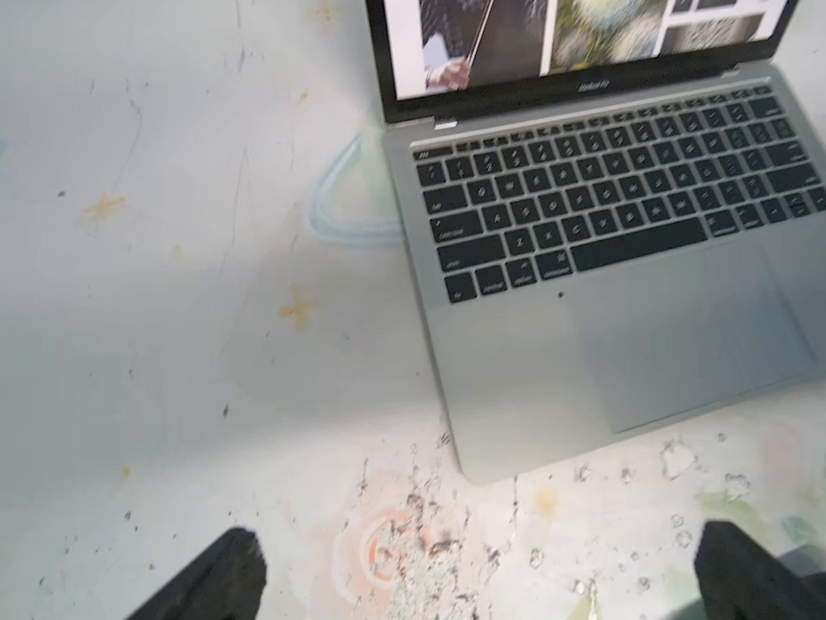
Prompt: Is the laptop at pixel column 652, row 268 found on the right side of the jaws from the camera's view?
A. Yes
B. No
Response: A

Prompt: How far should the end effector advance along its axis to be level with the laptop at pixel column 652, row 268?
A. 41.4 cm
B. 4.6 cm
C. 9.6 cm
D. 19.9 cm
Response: D

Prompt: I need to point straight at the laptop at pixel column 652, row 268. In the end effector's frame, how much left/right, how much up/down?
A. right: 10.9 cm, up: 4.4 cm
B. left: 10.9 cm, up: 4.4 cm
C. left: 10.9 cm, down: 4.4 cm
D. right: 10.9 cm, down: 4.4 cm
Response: D

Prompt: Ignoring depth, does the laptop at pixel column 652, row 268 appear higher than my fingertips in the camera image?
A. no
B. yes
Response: B

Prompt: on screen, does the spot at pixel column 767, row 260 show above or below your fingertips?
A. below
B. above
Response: B

